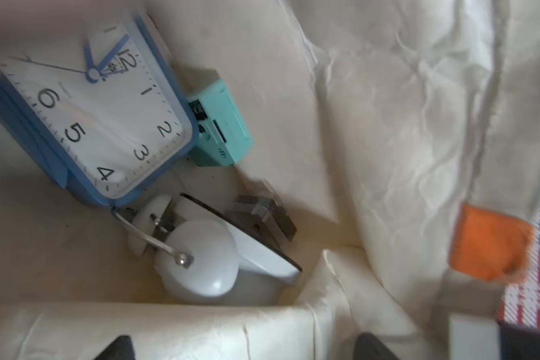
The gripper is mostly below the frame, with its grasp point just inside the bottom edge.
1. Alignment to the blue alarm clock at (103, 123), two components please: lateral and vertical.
Translate 95mm to the left and 45mm up.
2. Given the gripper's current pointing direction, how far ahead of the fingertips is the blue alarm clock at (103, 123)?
124mm along the approach axis.
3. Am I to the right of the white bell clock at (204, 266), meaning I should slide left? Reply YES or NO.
YES
